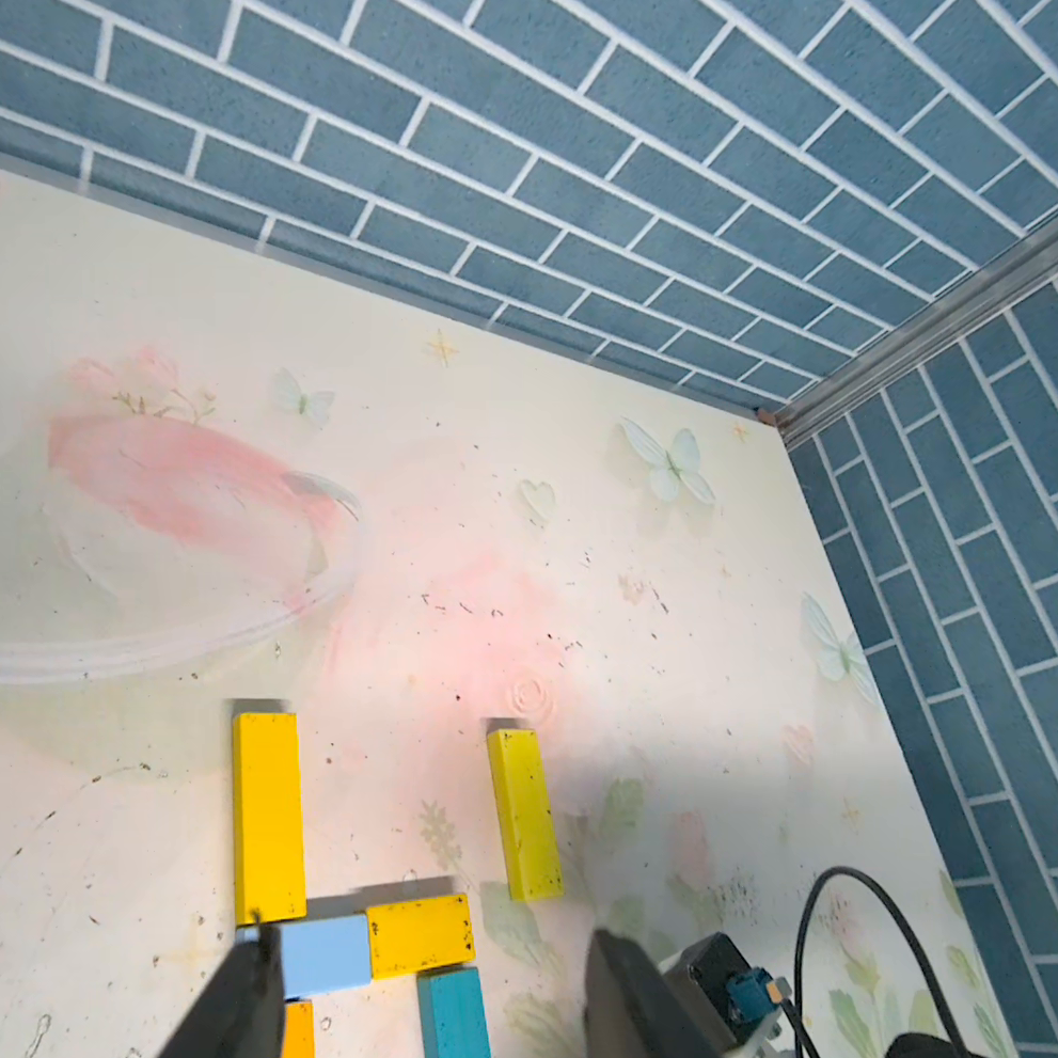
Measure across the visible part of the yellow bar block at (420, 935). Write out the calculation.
True size ~ 5.4 cm
Opposite edges: (369, 943), (471, 928)
Apparent size = sqrt((471 - 369)**2 + (943 - 928)**2) = 103 px
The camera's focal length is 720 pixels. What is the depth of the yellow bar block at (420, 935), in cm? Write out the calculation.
Depth = focal length * true size / apparent size = 720 * 5.4 / 103 = 37.7 cm
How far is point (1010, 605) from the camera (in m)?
0.653
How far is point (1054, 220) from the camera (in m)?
0.628
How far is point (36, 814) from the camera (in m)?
0.309
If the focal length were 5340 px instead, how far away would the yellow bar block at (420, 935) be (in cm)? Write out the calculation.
Depth = focal length * true size / apparent size = 5340 * 5.4 / 103 = 280.0 cm
